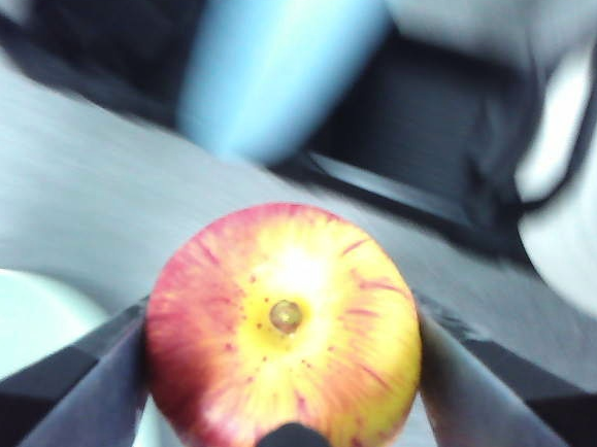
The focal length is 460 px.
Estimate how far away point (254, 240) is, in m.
0.11
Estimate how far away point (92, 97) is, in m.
0.29
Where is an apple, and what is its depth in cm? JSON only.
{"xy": [283, 322], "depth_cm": 10.0}
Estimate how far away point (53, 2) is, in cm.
27.0
